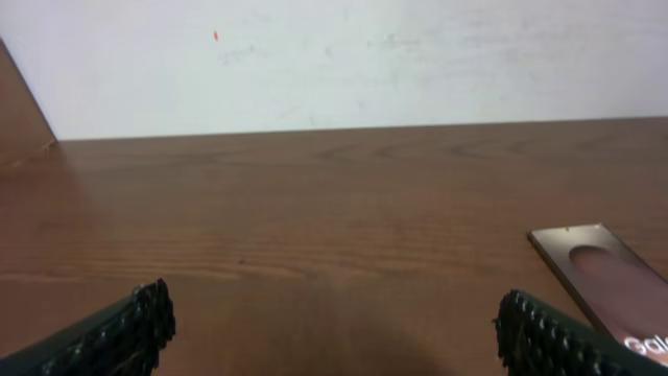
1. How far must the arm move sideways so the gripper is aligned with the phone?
Right 23.4 cm
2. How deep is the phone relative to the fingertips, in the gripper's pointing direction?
14.3 cm
